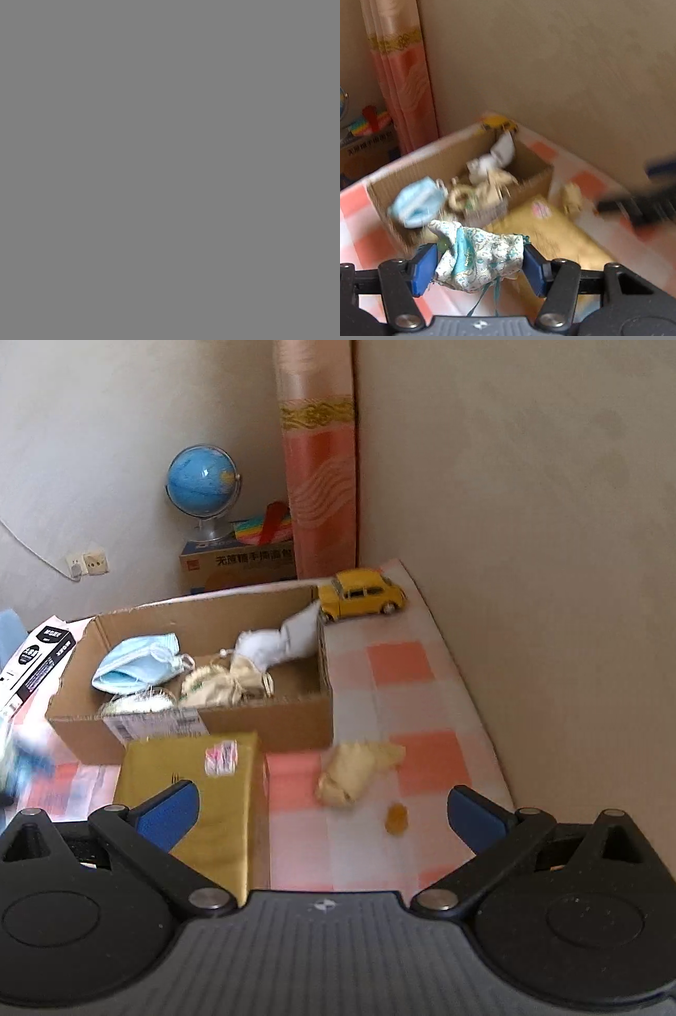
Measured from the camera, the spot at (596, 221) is 34.3 centimetres away.
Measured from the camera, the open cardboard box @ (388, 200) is 32.6 centimetres away.
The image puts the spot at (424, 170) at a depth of 35.2 centimetres.
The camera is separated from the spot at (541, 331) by 5.4 centimetres.
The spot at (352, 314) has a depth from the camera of 4.9 centimetres.
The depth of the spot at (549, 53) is 41.5 centimetres.
